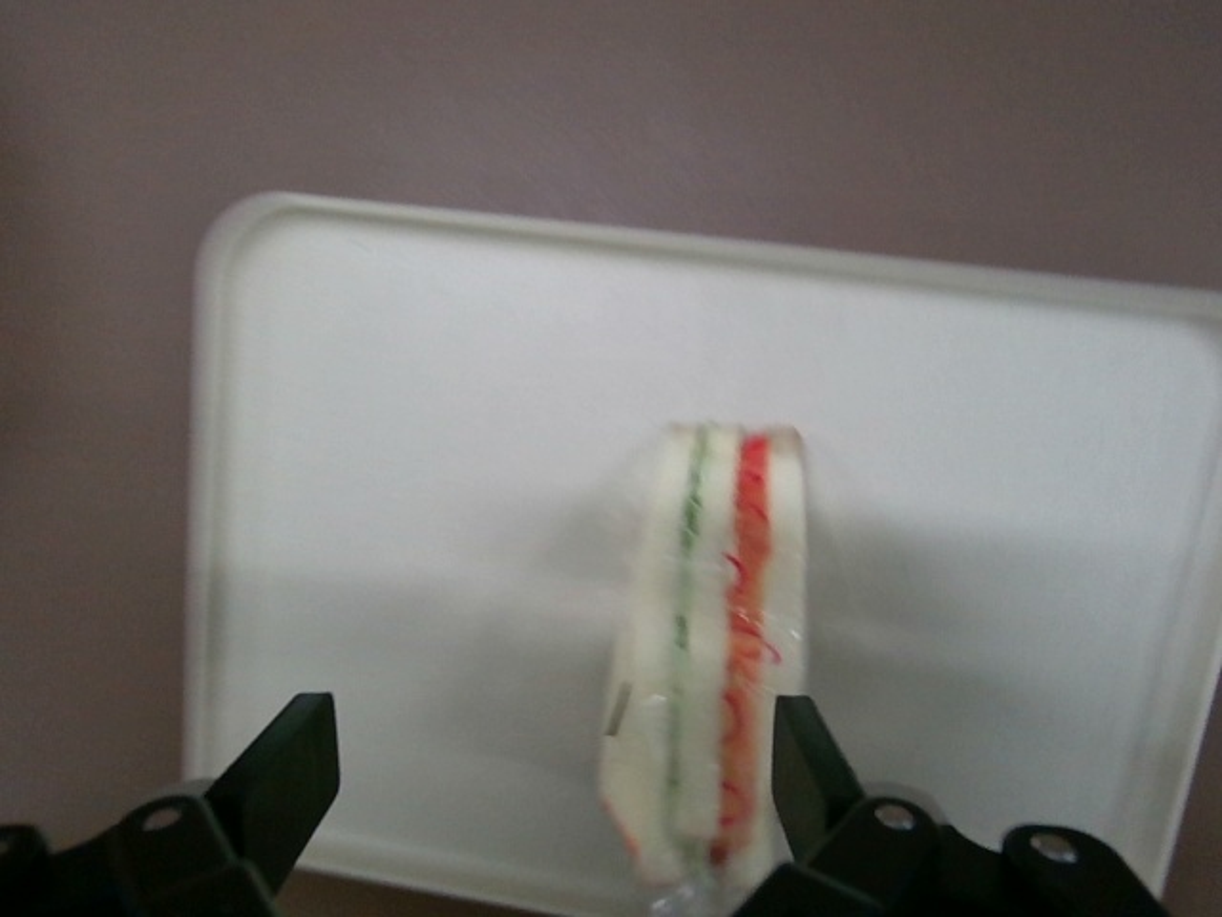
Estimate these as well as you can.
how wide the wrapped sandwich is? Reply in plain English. A gripper closing on the wrapped sandwich needs an opening of about 57 millimetres.
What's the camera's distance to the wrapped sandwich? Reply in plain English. The wrapped sandwich has a depth from the camera of 227 millimetres.
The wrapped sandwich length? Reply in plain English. The length of the wrapped sandwich is about 149 millimetres.
